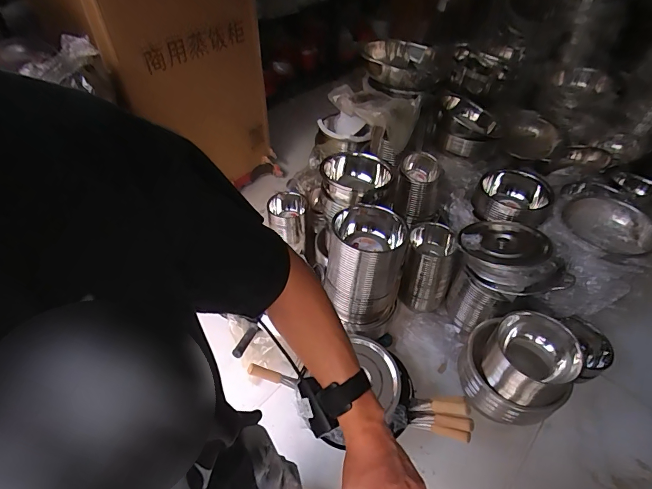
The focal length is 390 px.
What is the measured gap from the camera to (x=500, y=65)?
222.2cm

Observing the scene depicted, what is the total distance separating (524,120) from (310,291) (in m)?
2.18

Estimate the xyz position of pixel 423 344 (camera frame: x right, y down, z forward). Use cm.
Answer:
(39.8, 40.7, 157.7)

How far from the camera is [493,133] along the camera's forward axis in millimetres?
1984

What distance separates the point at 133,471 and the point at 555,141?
2.23m

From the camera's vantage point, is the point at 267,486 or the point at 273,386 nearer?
the point at 267,486

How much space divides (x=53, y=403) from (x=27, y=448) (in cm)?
2.6

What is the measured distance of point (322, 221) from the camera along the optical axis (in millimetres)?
1800

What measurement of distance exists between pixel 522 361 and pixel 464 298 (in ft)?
0.96

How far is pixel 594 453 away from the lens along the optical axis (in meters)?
1.36

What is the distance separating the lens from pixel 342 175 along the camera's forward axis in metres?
1.59

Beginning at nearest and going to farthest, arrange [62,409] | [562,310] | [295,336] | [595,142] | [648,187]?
[62,409] < [295,336] < [562,310] < [648,187] < [595,142]

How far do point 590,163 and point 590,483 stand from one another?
1.43 m

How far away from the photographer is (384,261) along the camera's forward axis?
1.24 meters

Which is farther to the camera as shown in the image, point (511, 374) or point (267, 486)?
point (511, 374)

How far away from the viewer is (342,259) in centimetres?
126.6

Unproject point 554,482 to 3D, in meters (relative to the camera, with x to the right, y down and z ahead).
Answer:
(0.783, 0.818, 1.323)

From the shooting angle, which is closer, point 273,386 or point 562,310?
point 273,386

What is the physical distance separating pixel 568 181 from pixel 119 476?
212.0 centimetres

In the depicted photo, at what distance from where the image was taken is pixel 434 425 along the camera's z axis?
1207 mm

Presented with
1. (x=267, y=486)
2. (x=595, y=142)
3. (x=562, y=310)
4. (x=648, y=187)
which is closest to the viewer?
(x=267, y=486)

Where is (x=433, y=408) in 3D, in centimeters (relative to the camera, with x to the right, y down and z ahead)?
(33.2, 50.8, 119.2)

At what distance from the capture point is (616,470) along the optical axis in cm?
131.0
